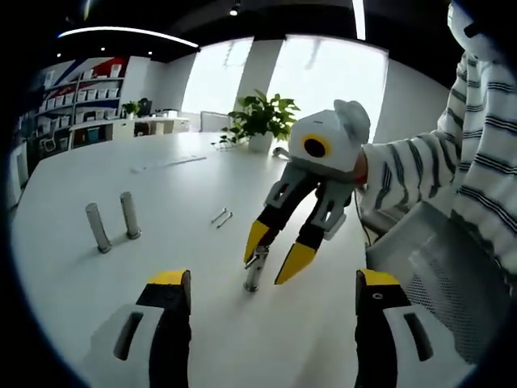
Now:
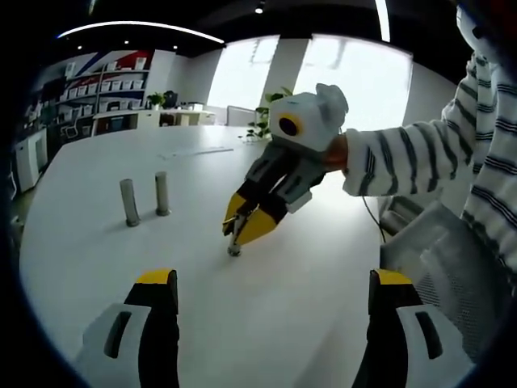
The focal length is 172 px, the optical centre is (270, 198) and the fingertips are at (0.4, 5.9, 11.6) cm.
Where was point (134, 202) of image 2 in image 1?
[102, 227]
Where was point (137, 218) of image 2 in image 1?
[108, 244]
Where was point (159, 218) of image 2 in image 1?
[130, 242]
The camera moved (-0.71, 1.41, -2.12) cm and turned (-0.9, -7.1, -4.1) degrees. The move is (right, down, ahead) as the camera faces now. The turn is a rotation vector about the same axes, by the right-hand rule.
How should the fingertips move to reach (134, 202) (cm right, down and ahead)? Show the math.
Match in image 1: (102, 227)
Lens distortion: too large to triangulate
Depth ≈ 17.9 cm
Right of the camera ≈ -18.4 cm
Down from the camera ≈ 0.6 cm
From the fingertips = (right, down, depth) - fingertips = (-18.4, 0.6, 17.9) - (0.4, 5.9, 11.6) = (-18.8, -5.3, 6.3) cm
Is that point where the fingertips would close? no
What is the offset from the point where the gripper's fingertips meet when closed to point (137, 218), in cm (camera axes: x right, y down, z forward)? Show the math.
Match in image 1: (108, 244)
Lens distortion: too large to triangulate
Depth ≈ 19.1 cm
Right of the camera ≈ -18.9 cm
Down from the camera ≈ 2.9 cm
From the fingertips = (right, down, depth) - fingertips = (-18.9, 2.9, 19.1) - (0.4, 5.9, 11.6) = (-19.3, -3.0, 7.5) cm
Is that point where the fingertips would close? no
